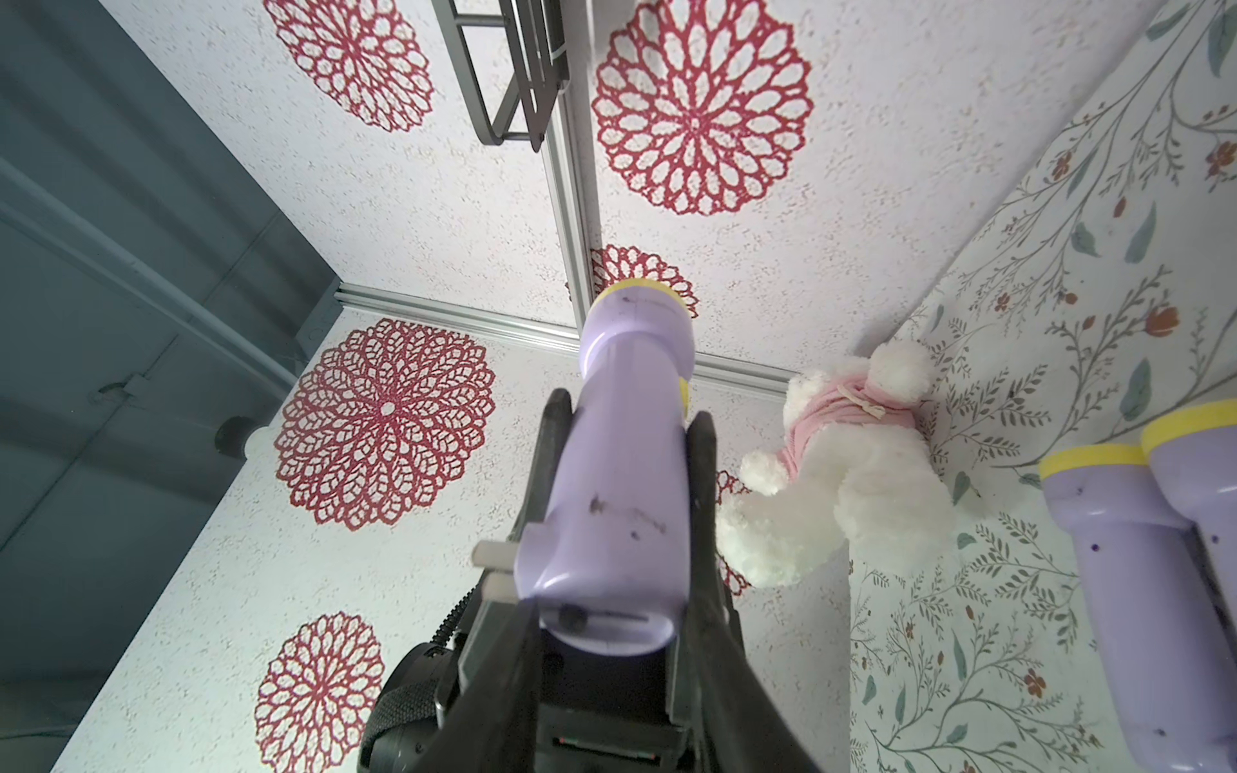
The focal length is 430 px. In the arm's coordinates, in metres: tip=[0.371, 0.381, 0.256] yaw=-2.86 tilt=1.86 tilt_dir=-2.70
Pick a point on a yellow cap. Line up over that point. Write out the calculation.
Yellow cap: pixel (1102, 455)
Going straight down, the gripper lands at: (616, 625)
Offset right in the image ≈ 0.162 m
Offset up in the image ≈ 0.048 m
Image right, in the arm's axes = (cos(yaw), sin(yaw)) = (cos(-2.86), sin(-2.86)) = (-0.961, -0.278)
Image up, in the arm's axes = (-sin(yaw), cos(yaw)) = (0.278, -0.961)
Move = offset right × image right + offset up × image up = 0.162 × (-0.961, -0.278) + 0.048 × (0.278, -0.961) = (-0.142, -0.091) m
Goal = tip + move = (0.371, 0.381) + (-0.142, -0.091) = (0.229, 0.290) m
Length of the move = √((-0.142)² + (-0.091)²) = 0.169 m
Lined up before moving (within 0.02 m)? 0.169 ≥ 0.02, so no
